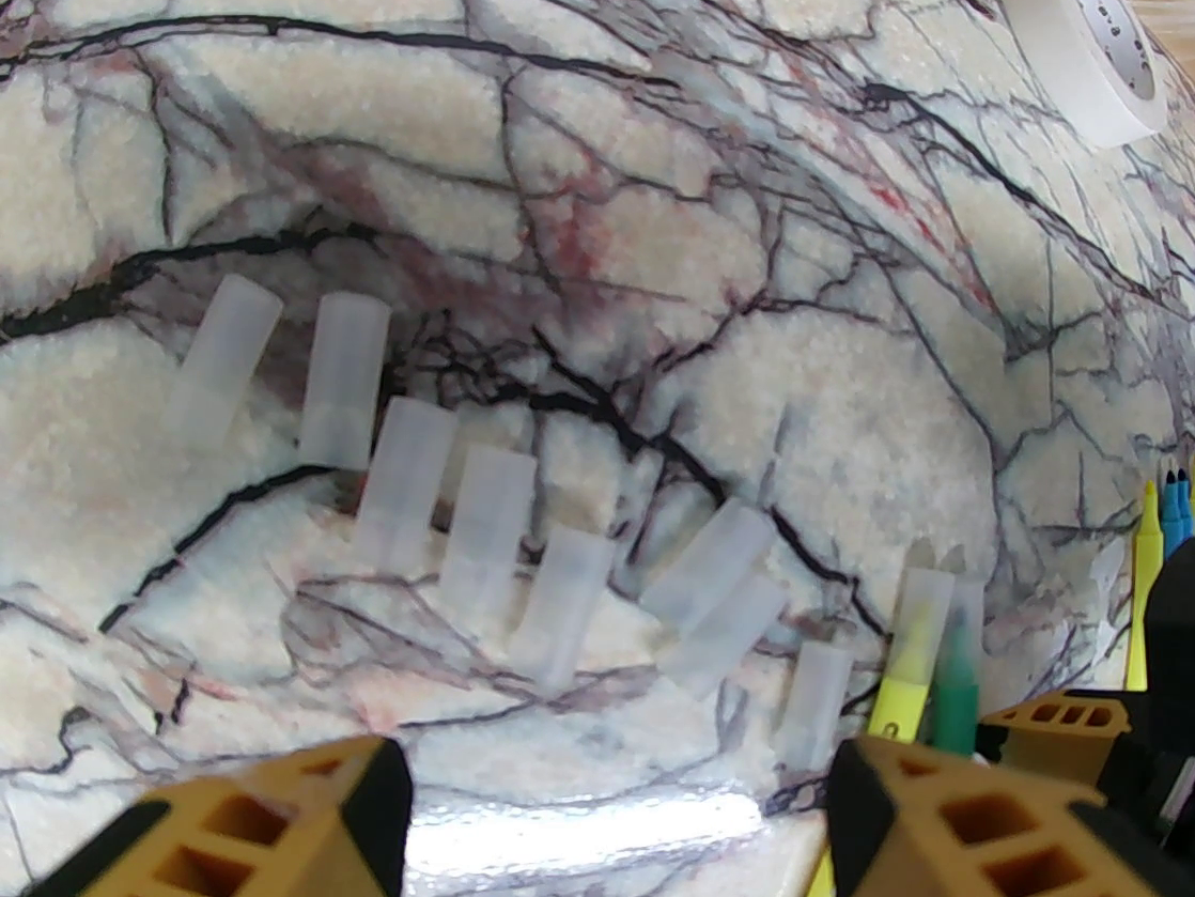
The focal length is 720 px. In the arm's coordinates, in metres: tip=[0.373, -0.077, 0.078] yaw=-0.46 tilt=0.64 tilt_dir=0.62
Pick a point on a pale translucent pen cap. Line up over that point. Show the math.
Pale translucent pen cap: pixel (239, 320)
Spot straight below the gripper: (484, 645)
Offset right in the image: about -0.056 m
Offset up in the image: about 0.070 m
Image right, in the arm's axes = (cos(yaw), sin(yaw)) = (cos(-0.46), sin(-0.46)) = (0.896, -0.444)
Image up, in the arm's axes = (-sin(yaw), cos(yaw)) = (0.444, 0.896)
Move = offset right * image right + offset up * image up = -0.056 * (0.896, -0.444) + 0.070 * (0.444, 0.896) = (-0.019, 0.088) m
Goal = tip + move = (0.373, -0.077) + (-0.019, 0.088) = (0.354, 0.011) m
Distance to move = sqrt((-0.019)^2 + 0.088^2) = 0.090 m
Lined up already (within 0.02 m)? 0.090 >= 0.02, so no
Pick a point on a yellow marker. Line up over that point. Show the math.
Yellow marker: pixel (1147, 540)
Spot straight below the gripper: (484, 645)
Offset right in the image: about 0.301 m
Offset up in the image: about 0.002 m
Image right, in the arm's axes = (cos(yaw), sin(yaw)) = (cos(-0.46), sin(-0.46)) = (0.896, -0.444)
Image up, in the arm's axes = (-sin(yaw), cos(yaw)) = (0.444, 0.896)
Move = offset right * image right + offset up * image up = 0.301 * (0.896, -0.444) + 0.002 * (0.444, 0.896) = (0.271, -0.132) m
Goal = tip + move = (0.373, -0.077) + (0.271, -0.132) = (0.644, -0.209) m
Distance to move = sqrt(0.271^2 + (-0.132)^2) = 0.301 m
Lined up already (within 0.02 m)? 0.301 >= 0.02, so no
